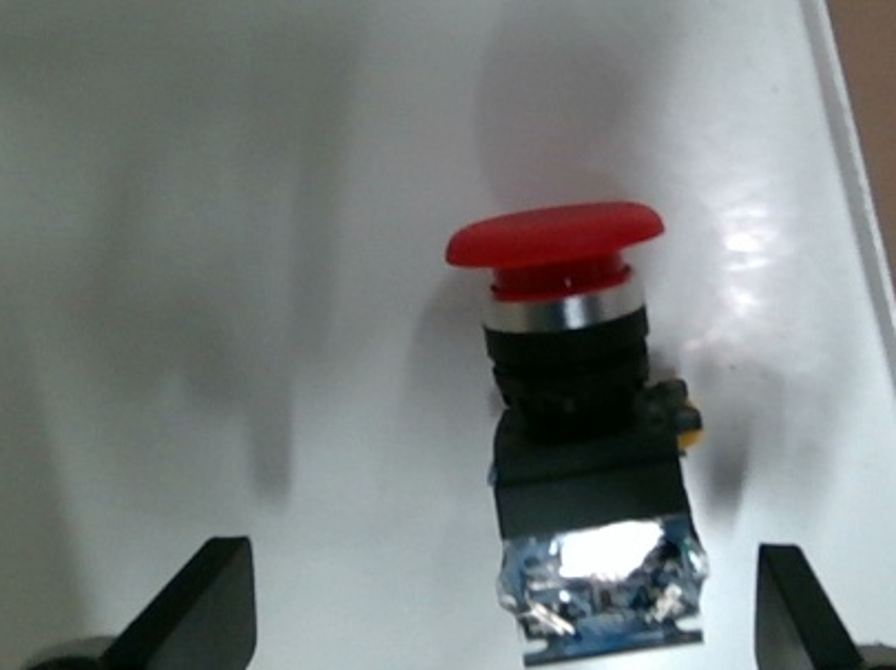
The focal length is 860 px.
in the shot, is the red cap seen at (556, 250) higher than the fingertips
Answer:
yes
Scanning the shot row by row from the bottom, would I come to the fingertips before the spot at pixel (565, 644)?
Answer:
no
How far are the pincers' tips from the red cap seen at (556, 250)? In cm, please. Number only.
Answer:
6.4
